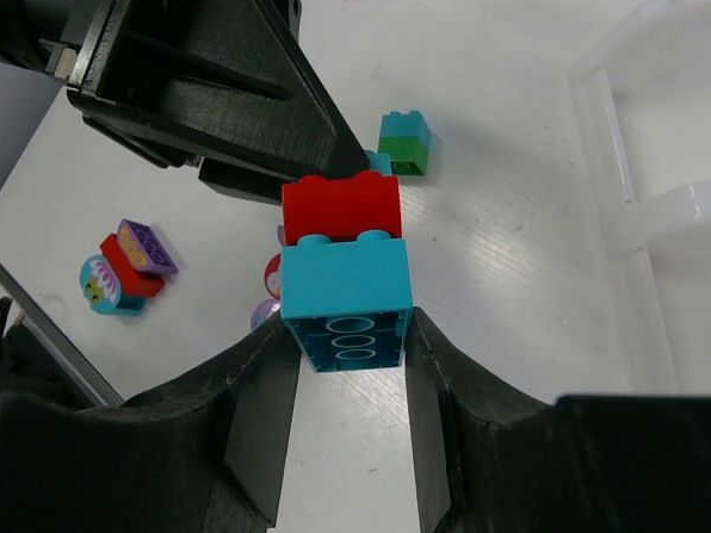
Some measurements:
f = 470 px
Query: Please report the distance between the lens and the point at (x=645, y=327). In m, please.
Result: about 0.263 metres
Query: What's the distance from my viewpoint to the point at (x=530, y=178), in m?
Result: about 0.341 metres
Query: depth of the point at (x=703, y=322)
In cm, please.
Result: about 28.4 centimetres
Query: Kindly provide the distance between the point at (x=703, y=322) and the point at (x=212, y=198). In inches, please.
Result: about 15.9 inches
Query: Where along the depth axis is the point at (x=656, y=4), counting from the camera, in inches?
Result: about 10.0 inches
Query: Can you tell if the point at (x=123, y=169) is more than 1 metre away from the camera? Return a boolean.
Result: false
